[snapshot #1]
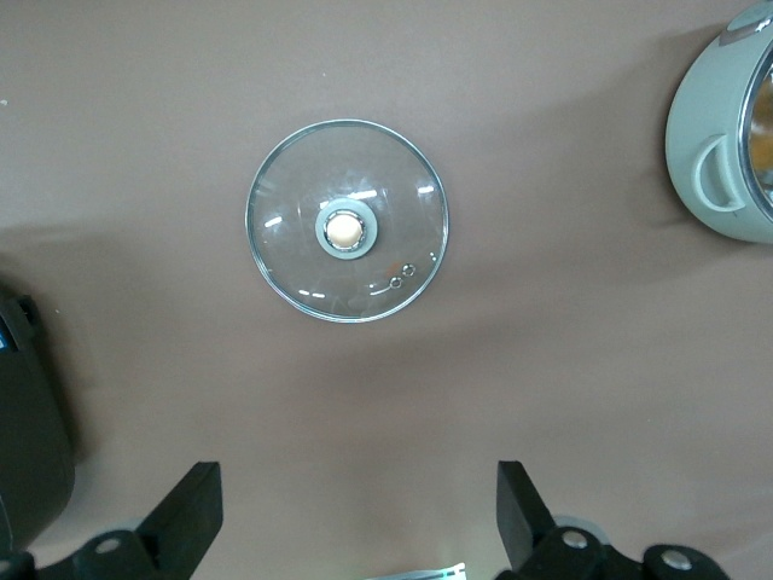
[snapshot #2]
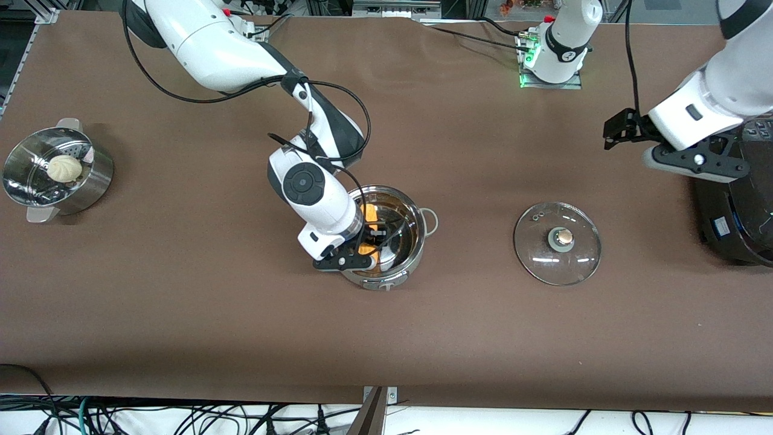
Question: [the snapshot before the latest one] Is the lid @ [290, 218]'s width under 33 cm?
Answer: yes

